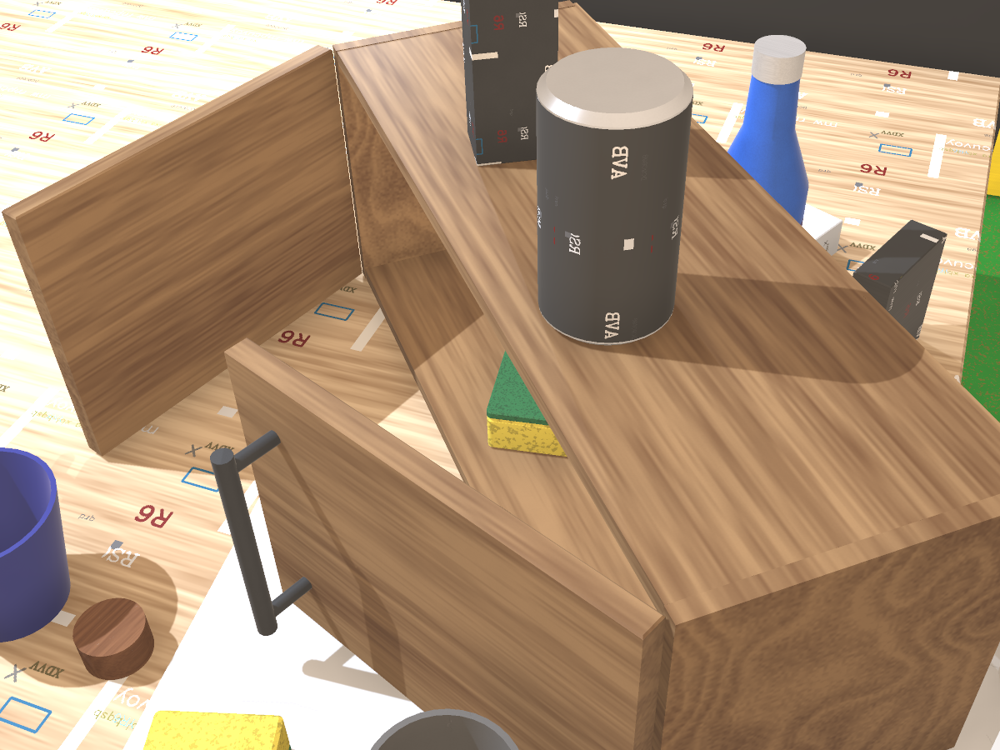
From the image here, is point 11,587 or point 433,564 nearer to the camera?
point 433,564

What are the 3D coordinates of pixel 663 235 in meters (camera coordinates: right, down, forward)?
(0.072, -0.061, 0.513)

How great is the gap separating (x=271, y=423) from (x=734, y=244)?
0.253 m

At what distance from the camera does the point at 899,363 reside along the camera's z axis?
0.534 metres

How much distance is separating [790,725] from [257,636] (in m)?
0.304

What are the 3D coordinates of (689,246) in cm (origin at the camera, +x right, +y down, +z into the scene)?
(9.9, -6.7, 60.7)

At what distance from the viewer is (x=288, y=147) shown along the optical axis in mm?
791

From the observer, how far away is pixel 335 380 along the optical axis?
2.712ft

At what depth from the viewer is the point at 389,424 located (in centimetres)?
79.1

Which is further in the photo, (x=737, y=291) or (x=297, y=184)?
(x=297, y=184)

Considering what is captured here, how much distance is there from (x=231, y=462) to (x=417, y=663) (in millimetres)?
143

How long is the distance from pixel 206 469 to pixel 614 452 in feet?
1.185

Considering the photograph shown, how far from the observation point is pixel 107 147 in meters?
1.077

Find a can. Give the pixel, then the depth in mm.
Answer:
(610, 192), 488 mm

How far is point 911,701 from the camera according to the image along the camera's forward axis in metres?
0.545

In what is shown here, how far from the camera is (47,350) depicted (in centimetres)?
86.0

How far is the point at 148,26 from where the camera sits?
1265mm

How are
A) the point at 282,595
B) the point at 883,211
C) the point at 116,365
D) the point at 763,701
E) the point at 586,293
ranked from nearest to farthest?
the point at 763,701
the point at 586,293
the point at 282,595
the point at 116,365
the point at 883,211
